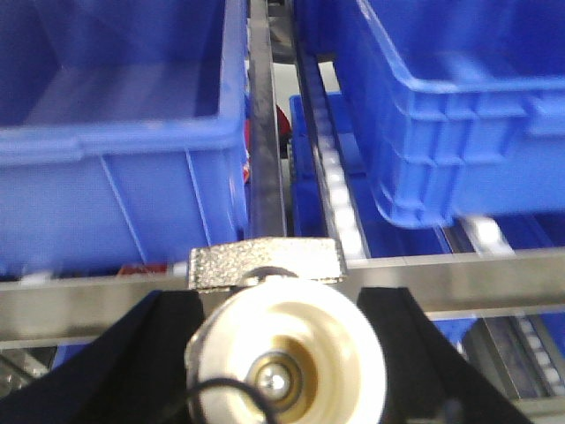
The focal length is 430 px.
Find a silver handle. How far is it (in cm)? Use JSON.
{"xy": [266, 263], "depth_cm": 12.6}
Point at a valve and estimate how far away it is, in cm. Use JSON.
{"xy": [291, 345], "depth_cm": 10.0}
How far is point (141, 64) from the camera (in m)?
0.753
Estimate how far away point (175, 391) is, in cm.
8.5
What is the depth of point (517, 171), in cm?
43.2
